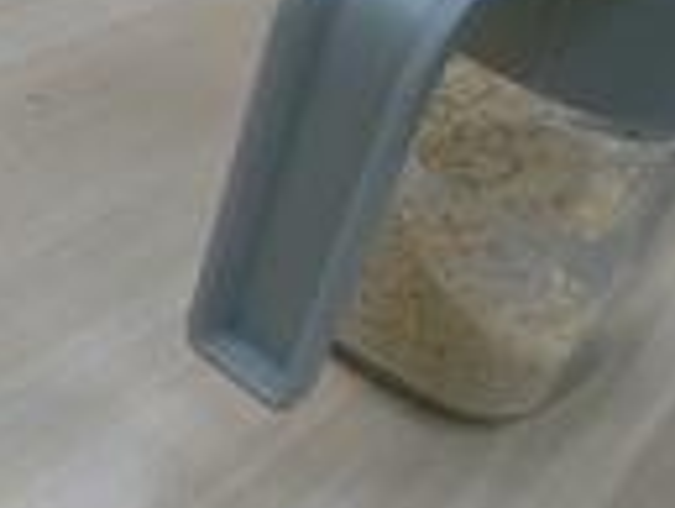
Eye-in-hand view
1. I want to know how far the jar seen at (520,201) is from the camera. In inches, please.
7.1in
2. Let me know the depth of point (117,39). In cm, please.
28.0cm
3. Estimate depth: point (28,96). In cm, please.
25.3cm
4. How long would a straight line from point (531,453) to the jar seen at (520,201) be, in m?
0.055m
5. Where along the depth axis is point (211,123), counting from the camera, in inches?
10.4in
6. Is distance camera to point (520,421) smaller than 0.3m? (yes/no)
yes
